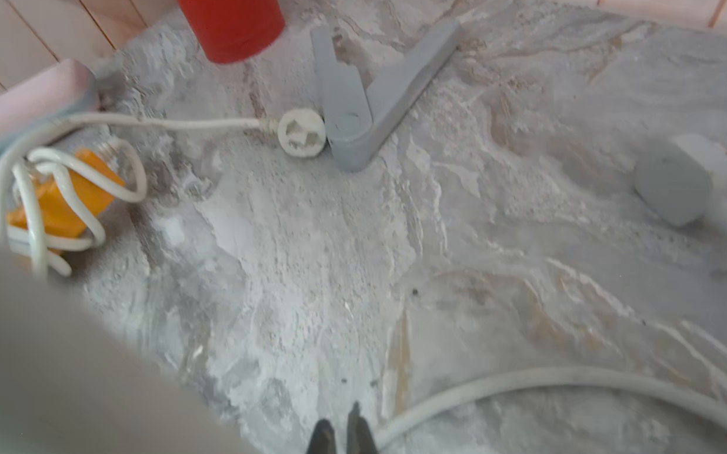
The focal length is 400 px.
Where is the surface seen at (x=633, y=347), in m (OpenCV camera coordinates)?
(0.115, 0.048, 0.176)

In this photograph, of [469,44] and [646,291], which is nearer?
[646,291]

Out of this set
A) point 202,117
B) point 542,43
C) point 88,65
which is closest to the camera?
point 542,43

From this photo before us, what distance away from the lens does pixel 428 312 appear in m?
0.204

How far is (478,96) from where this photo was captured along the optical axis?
0.280 m

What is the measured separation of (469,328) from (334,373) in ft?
0.228

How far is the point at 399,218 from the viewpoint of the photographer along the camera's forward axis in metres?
0.240

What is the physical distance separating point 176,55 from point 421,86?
0.298 metres

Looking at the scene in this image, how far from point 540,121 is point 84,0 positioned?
56.3cm

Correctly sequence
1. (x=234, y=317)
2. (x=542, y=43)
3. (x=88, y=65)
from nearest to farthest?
(x=234, y=317)
(x=542, y=43)
(x=88, y=65)

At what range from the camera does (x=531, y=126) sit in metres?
0.254

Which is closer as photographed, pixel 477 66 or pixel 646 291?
pixel 646 291

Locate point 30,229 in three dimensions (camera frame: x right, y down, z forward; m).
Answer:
(-0.201, 0.001, 0.227)

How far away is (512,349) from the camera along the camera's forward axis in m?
0.186

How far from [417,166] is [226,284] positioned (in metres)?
0.140

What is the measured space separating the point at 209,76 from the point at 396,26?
0.189 m

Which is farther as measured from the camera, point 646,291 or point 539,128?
point 539,128

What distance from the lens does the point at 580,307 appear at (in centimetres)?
18.9

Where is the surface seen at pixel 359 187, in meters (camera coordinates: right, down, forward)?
(-0.004, -0.025, 0.260)

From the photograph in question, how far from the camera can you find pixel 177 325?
0.768 feet

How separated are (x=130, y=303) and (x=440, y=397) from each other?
7.93 inches

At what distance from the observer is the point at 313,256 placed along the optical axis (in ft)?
0.785

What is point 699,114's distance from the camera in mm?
231
